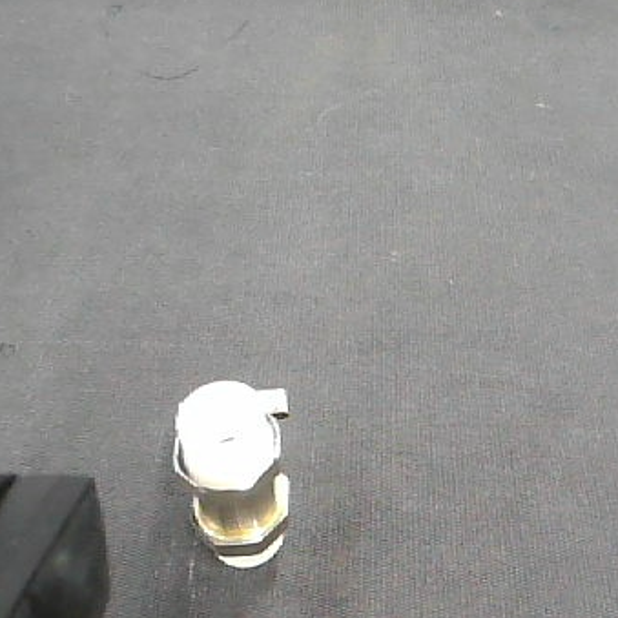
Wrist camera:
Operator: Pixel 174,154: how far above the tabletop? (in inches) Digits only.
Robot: 0.0
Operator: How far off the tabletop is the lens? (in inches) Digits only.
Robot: 15.1
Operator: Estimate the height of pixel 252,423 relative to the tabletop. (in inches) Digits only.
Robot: 3.3
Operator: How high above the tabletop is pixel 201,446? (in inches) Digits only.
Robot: 3.3
